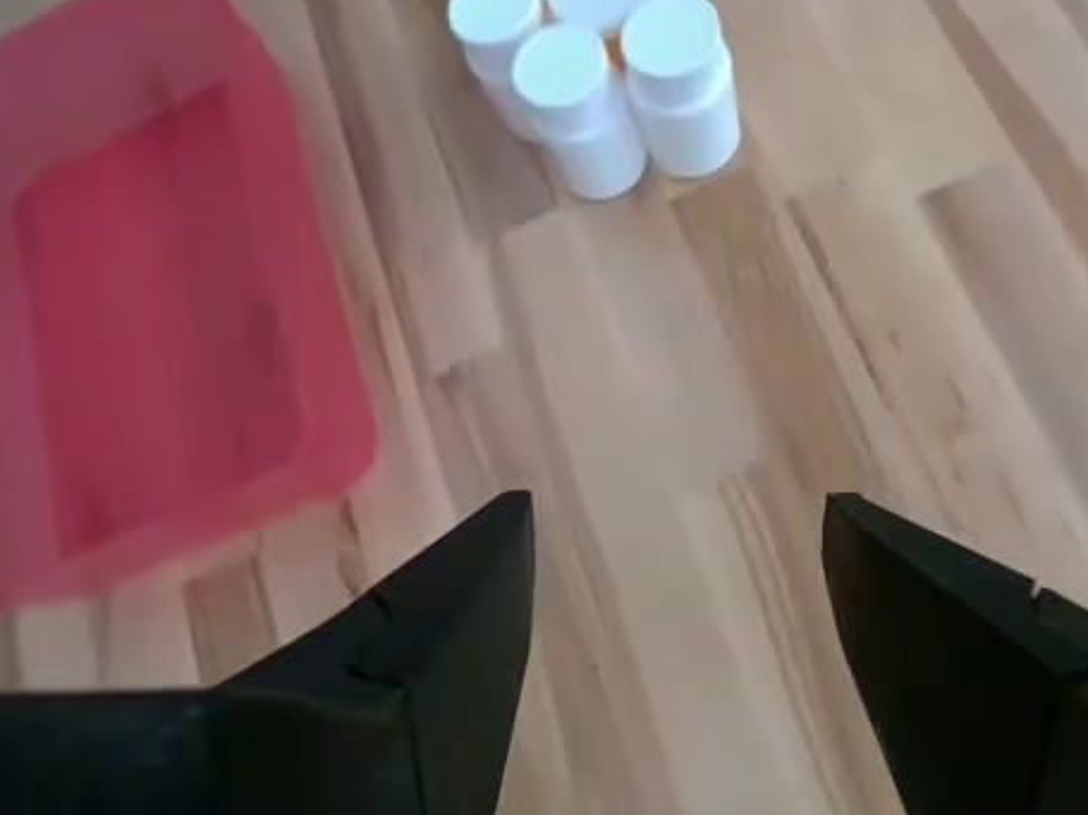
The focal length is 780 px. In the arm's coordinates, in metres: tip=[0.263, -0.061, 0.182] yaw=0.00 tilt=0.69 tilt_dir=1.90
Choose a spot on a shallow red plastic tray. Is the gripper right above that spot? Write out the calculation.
Shallow red plastic tray: at (120, 397)
Going straight down, the gripper lands at: (775, 577)
Offset right in the picture ≈ -0.306 m
Offset up in the picture ≈ 0.085 m
Picture right, in the arm's axes = (cos(yaw), sin(yaw)) = (cos(0.00), sin(0.00)) = (1.000, 0.000)
Picture up, in the arm's axes = (-sin(yaw), cos(yaw)) = (0.000, 1.000)
Move = offset right × picture right + offset up × picture up = -0.306 × (1.000, 0.000) + 0.085 × (0.000, 1.000) = (-0.306, 0.085) m
Target = tip + move = (0.263, -0.061) + (-0.306, 0.085) = (-0.043, 0.024) m
Length of the move = √((-0.306)² + 0.085²) = 0.318 m
Lined up (within 0.02 m)? 0.318 ≥ 0.02, so no
